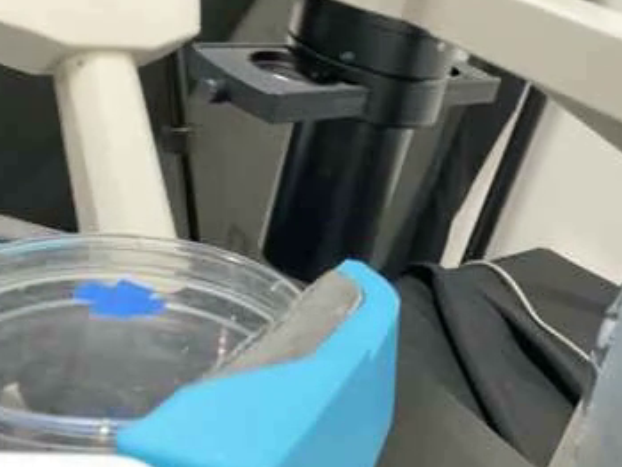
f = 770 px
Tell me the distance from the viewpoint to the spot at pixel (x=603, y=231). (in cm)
99.1

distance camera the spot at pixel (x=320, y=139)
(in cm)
27.4

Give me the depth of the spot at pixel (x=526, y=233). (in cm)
107.2

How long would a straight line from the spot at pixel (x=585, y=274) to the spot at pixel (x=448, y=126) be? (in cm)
25.9

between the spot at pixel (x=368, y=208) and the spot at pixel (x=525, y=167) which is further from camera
spot at pixel (x=525, y=167)

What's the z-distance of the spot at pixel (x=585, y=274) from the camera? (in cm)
98.2

